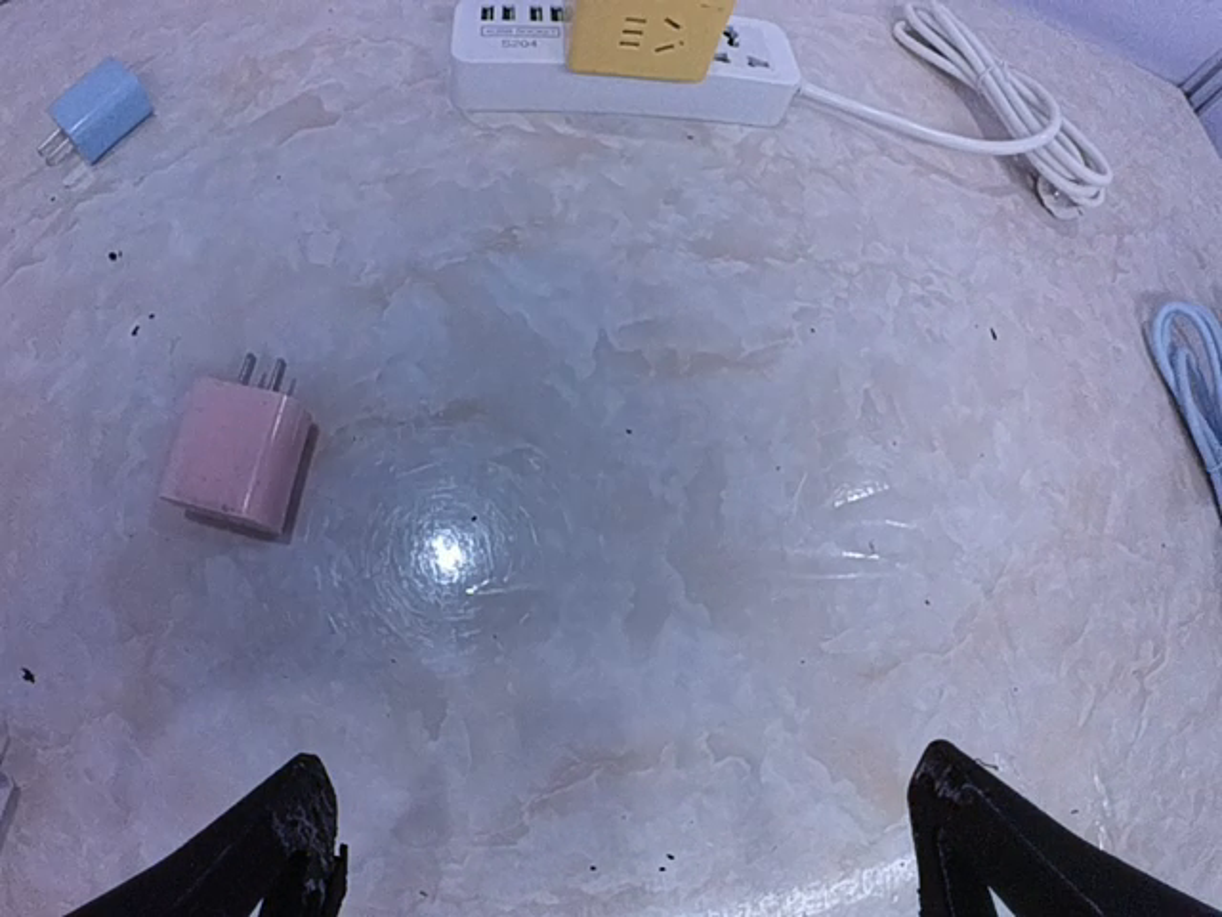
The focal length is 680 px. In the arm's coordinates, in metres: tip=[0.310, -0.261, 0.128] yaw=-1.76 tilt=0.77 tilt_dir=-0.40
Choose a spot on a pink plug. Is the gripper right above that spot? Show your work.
Pink plug: pixel (239, 447)
Where the gripper would land: (549, 723)
Error right in the picture: about -0.100 m
Error up in the picture: about 0.083 m
Picture right, in the arm's axes = (cos(yaw), sin(yaw)) = (cos(-1.76), sin(-1.76)) = (-0.188, -0.982)
Picture up, in the arm's axes = (-sin(yaw), cos(yaw)) = (0.982, -0.188)
Move = error right * picture right + error up * picture up = -0.100 * (-0.188, -0.982) + 0.083 * (0.982, -0.188) = (0.100, 0.083) m
Goal = tip + move = (0.310, -0.261) + (0.100, 0.083) = (0.410, -0.178) m
Distance to move = sqrt(0.100^2 + 0.083^2) = 0.130 m
Lined up (within 0.02 m)? 0.130 >= 0.02, so no
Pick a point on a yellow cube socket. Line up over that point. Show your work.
Yellow cube socket: pixel (652, 39)
Where the gripper would land: (549, 723)
Error right in the picture: about 0.031 m
Error up in the picture: about 0.243 m
Picture right, in the arm's axes = (cos(yaw), sin(yaw)) = (cos(-1.76), sin(-1.76)) = (-0.188, -0.982)
Picture up, in the arm's axes = (-sin(yaw), cos(yaw)) = (0.982, -0.188)
Move = error right * picture right + error up * picture up = 0.031 * (-0.188, -0.982) + 0.243 * (0.982, -0.188) = (0.233, -0.076) m
Goal = tip + move = (0.310, -0.261) + (0.233, -0.076) = (0.543, -0.337) m
Distance to move = sqrt(0.233^2 + (-0.076)^2) = 0.245 m
Lined up before moving (within 0.02 m)? 0.245 >= 0.02, so no
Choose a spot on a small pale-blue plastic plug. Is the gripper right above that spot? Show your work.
Small pale-blue plastic plug: pixel (107, 104)
Where the gripper would land: (549, 723)
Error right in the picture: about -0.213 m
Error up in the picture: about 0.245 m
Picture right, in the arm's axes = (cos(yaw), sin(yaw)) = (cos(-1.76), sin(-1.76)) = (-0.188, -0.982)
Picture up, in the arm's axes = (-sin(yaw), cos(yaw)) = (0.982, -0.188)
Move = error right * picture right + error up * picture up = -0.213 * (-0.188, -0.982) + 0.245 * (0.982, -0.188) = (0.281, 0.163) m
Goal = tip + move = (0.310, -0.261) + (0.281, 0.163) = (0.591, -0.098) m
Distance to move = sqrt(0.281^2 + 0.163^2) = 0.325 m
Lined up (within 0.02 m)? 0.325 >= 0.02, so no
